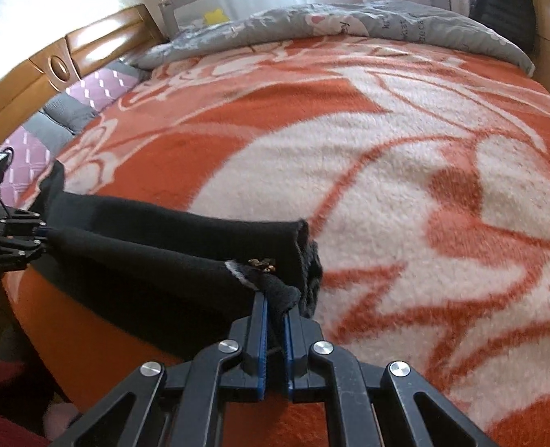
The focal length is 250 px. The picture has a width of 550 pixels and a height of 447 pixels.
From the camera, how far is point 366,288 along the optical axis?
0.161 m

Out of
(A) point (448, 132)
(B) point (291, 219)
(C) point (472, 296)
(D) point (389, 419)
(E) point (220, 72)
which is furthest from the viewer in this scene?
(E) point (220, 72)

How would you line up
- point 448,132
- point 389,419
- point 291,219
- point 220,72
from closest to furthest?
1. point 389,419
2. point 291,219
3. point 448,132
4. point 220,72

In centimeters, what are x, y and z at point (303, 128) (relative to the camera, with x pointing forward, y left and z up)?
(32.0, -3.9, 12.8)

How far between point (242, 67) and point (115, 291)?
704 millimetres

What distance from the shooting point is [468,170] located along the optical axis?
0.671 feet

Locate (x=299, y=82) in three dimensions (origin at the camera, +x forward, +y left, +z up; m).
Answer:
(0.437, -0.049, 0.277)

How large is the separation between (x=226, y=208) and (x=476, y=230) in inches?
9.27

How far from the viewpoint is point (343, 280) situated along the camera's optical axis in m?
0.170

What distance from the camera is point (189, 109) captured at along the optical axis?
49.9 cm

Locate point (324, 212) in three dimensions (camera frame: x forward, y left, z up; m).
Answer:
(0.215, -0.043, 0.009)

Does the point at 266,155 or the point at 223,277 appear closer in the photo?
the point at 223,277

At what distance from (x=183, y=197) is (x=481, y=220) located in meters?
0.313

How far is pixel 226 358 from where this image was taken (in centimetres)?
6.9

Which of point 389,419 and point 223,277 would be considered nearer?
point 389,419

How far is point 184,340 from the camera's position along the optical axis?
15.2 cm

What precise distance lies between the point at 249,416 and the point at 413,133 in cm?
33.3

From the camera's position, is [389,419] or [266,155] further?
[266,155]

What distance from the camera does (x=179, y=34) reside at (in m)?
1.375

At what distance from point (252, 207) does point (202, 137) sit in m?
0.208

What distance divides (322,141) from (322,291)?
192 mm

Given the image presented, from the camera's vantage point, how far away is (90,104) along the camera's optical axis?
2.891ft

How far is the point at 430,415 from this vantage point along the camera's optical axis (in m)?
0.044
